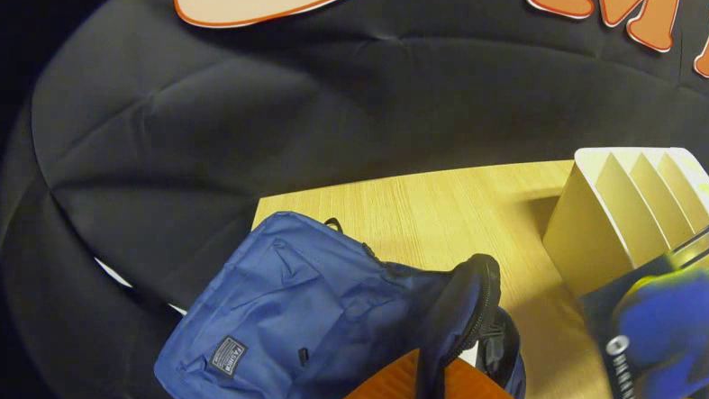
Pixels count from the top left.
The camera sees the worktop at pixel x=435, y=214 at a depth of 508mm.
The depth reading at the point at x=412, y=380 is 92mm.
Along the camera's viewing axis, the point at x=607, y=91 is 358mm out.
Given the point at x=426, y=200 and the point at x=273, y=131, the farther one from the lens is the point at x=426, y=200.
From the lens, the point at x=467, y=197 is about 527mm away.
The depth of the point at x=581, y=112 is 412mm.
